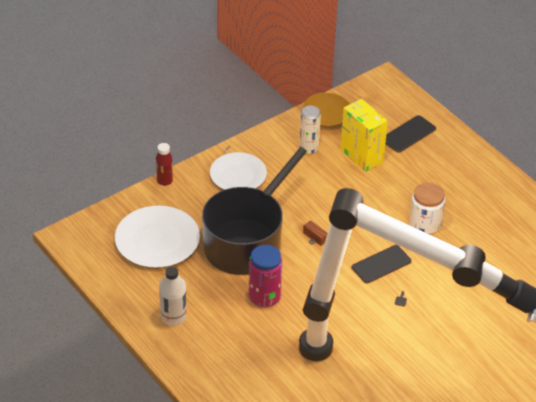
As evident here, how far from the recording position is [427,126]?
4173 mm

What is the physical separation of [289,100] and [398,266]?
6.312ft

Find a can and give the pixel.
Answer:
(310,129)

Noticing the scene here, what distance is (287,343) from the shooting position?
3.631 meters

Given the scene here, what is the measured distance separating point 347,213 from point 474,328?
2.035 ft

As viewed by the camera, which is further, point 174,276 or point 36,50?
point 36,50

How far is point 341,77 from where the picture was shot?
18.882 feet

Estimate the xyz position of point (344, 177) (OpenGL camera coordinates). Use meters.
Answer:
(0.203, 0.061, -4.036)

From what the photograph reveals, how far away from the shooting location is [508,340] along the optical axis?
3.653m

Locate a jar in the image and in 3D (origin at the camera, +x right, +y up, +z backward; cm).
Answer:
(265,275), at (-0.7, -17.8, -362.2)

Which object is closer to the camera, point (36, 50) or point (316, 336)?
point (316, 336)

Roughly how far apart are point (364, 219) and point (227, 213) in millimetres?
715

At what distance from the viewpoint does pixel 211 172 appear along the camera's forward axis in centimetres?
401.8

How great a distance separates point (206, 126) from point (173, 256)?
1.787m

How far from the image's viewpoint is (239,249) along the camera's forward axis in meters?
3.712

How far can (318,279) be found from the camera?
3421 millimetres

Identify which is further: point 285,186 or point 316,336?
point 285,186

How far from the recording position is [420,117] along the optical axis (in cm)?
419.9

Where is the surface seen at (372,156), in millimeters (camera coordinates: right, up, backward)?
(275, 118, -4026)
